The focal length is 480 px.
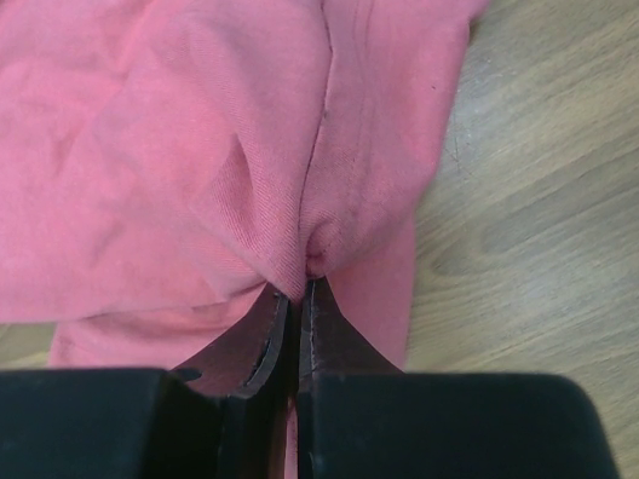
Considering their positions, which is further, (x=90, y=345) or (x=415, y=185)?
(x=90, y=345)

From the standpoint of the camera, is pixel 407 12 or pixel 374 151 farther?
pixel 407 12

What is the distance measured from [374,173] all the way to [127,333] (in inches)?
5.81

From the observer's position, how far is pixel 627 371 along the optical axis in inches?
8.16

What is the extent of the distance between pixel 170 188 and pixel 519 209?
0.488ft

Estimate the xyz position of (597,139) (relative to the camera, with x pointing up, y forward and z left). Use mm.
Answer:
(43, 202, -119)

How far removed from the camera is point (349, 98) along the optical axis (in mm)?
178

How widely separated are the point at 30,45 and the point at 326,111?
16.3 centimetres

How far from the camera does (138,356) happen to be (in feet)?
0.767

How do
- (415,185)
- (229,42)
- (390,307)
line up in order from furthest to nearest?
1. (390,307)
2. (415,185)
3. (229,42)

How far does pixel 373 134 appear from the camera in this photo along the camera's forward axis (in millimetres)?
180

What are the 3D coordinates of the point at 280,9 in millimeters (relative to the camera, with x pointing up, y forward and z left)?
(88, 178, 15)

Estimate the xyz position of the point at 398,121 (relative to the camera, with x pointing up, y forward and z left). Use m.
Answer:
(0.049, 0.198, -0.033)

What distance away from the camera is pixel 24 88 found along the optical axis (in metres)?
0.233

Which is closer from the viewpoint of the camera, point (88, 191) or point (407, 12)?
point (407, 12)

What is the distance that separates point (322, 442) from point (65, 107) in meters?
0.245

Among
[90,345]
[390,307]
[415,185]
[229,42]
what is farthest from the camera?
[90,345]

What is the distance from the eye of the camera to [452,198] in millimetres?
216

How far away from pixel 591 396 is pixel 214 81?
0.204 m

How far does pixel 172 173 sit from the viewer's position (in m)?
0.183

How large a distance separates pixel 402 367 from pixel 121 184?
0.154 m

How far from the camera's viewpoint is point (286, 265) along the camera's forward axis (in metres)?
0.133

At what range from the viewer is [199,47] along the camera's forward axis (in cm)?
16.8
